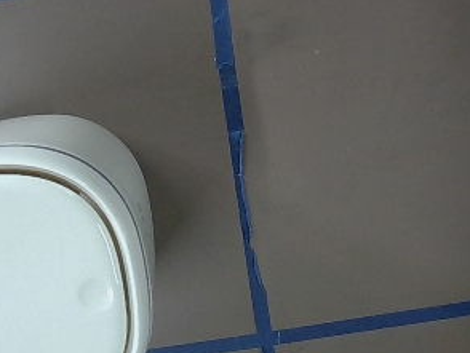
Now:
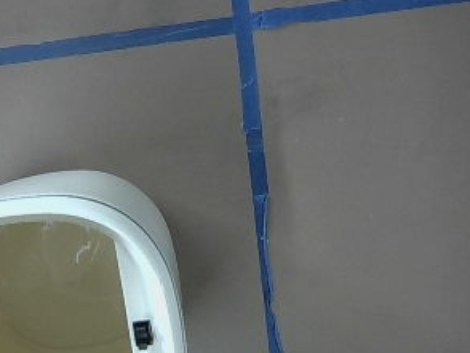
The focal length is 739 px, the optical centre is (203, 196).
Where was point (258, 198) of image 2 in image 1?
[233, 136]
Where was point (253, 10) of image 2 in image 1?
out of view
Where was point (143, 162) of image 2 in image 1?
[115, 101]
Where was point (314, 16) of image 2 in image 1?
out of view
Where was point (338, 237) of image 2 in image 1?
[315, 172]
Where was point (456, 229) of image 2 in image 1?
[435, 160]
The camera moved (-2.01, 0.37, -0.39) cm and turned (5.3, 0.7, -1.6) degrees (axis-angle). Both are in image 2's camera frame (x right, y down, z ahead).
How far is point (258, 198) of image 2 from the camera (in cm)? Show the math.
Same point in image 1: (233, 136)
Lens distortion: small
With the camera's turn undone = (233, 136) rotated by (-5.3, -0.7, 1.6) degrees = (225, 205)
Disparity in x = 225 - 258 = -33 px
Pixels from centre = 225 - 203 = 22 px
Depth = (focal length * move right - pixels from centre * move ahead) / disparity = (739 * (-2.01) - 22 * (-0.39)) / (-33) = (-1485.39 - (-8.58)) / (-33) = -1476.81 / (-33) = 44.8 cm
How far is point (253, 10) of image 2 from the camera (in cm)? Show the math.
Same point in image 1: out of view, so can't triangulate
Depth by eye ~ 42.4 cm
